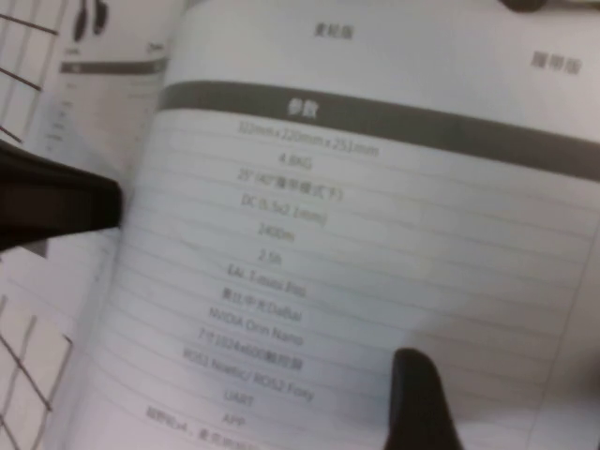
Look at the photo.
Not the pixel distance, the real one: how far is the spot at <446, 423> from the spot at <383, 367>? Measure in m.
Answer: 0.043
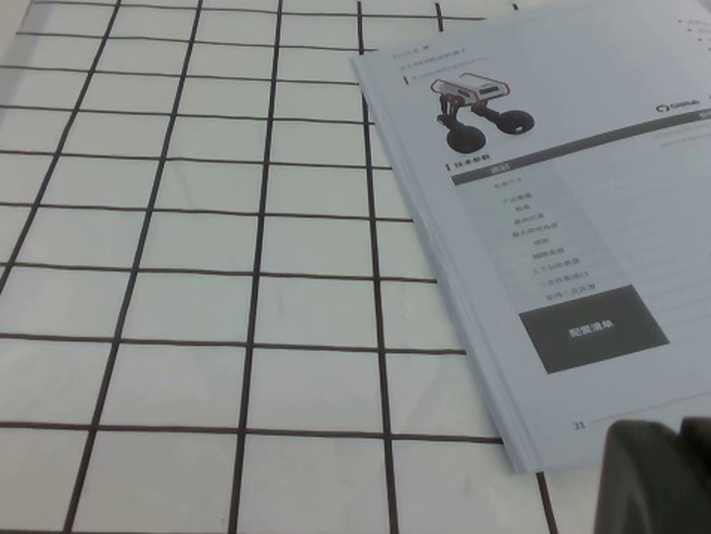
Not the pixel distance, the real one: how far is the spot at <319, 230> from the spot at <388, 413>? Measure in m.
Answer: 0.102
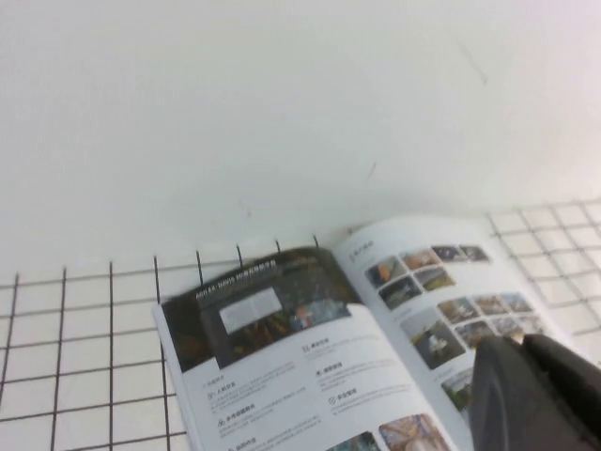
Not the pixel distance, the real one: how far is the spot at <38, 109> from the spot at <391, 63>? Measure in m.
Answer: 0.336
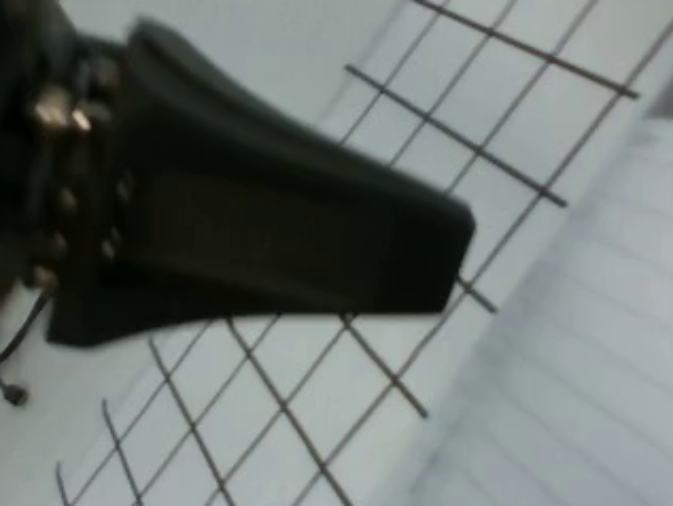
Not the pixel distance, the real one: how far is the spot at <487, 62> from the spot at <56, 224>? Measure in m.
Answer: 0.307
